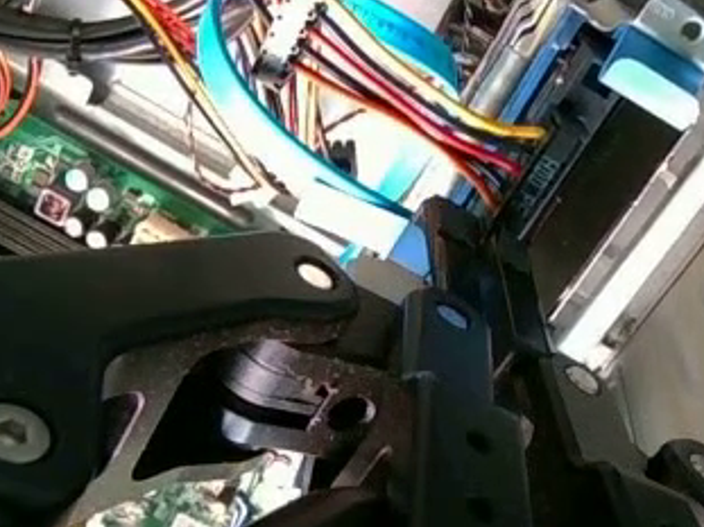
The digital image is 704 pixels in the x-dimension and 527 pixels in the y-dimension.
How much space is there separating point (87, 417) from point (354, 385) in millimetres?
42

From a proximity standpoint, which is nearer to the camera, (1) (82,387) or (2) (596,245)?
(1) (82,387)

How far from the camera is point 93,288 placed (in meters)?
0.092

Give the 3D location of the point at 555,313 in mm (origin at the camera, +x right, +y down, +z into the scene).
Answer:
(40, 10, 172)

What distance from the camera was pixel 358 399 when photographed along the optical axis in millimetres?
113

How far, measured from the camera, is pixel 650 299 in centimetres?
32.3

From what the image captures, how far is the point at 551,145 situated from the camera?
0.151m

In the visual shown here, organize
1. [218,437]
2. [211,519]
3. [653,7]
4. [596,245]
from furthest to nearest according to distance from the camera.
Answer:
1. [211,519]
2. [596,245]
3. [653,7]
4. [218,437]

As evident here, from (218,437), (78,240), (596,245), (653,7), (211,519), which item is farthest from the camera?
(211,519)

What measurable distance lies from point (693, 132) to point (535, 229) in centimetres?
3.3

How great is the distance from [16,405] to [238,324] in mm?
30

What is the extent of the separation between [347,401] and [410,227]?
4.8 cm

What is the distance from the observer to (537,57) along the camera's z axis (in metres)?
0.162

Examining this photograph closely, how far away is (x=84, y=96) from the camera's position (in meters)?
0.324

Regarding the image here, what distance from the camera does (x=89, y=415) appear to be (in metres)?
0.077

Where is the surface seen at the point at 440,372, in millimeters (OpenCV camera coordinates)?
(11, 13, 107)

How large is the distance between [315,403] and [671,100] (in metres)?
0.078

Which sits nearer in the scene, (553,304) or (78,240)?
(553,304)

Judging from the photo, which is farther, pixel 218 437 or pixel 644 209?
pixel 644 209

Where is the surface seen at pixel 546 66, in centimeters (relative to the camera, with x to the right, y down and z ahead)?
(3.5, -3.5, 16.0)

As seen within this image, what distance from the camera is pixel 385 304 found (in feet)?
0.413

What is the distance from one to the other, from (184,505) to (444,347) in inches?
11.50

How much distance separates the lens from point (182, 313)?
94 mm
